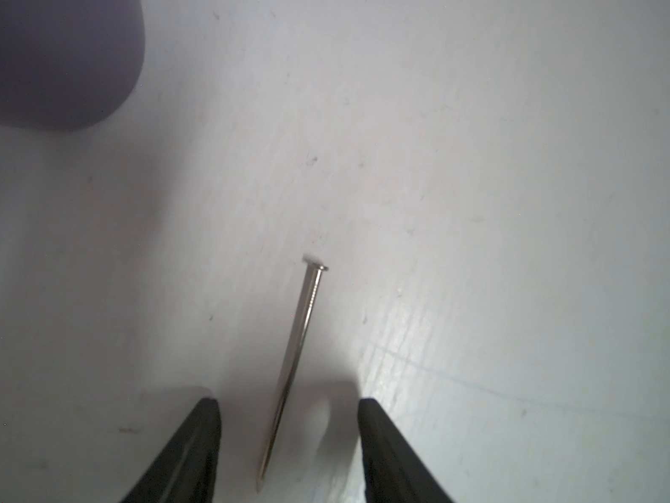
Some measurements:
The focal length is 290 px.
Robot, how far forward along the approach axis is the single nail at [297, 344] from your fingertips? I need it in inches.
That'd be 0.5 in.

